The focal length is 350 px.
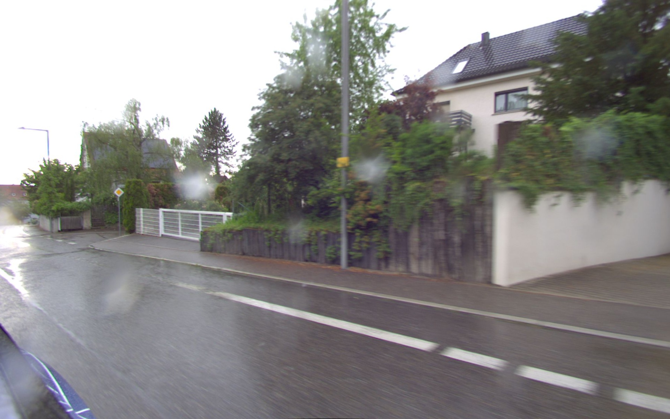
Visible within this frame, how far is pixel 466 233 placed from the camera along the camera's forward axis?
6235 mm

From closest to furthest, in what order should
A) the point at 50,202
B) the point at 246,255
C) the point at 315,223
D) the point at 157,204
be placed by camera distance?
the point at 315,223, the point at 246,255, the point at 157,204, the point at 50,202

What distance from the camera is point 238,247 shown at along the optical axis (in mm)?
11137

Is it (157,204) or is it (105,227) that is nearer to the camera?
(157,204)

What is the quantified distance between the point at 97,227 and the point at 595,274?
33.8m

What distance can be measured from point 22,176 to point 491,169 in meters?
40.4

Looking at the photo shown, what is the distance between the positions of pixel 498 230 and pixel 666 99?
7074 mm

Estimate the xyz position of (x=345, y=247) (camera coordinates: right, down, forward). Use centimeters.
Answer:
(37, 87, 794)

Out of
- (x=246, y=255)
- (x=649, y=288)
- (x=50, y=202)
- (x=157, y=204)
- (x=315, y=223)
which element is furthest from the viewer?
(x=50, y=202)

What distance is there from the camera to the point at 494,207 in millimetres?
5983

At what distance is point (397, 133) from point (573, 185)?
4.04 m

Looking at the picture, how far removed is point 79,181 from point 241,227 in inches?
1134

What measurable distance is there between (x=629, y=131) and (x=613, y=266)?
317 cm

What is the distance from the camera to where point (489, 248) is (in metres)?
6.05

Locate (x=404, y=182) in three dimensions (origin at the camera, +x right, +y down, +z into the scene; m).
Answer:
(1.53, -0.51, 7.18)

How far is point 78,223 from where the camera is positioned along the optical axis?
1123 inches

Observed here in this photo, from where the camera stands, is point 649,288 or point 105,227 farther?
point 105,227

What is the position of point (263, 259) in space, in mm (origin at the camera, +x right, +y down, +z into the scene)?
(-1927, 1448, 10194)

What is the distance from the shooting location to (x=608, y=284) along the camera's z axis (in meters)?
5.93

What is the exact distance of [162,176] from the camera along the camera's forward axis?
32658 millimetres

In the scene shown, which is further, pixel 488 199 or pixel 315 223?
pixel 315 223

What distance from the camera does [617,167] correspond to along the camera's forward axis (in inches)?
298

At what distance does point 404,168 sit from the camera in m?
6.93
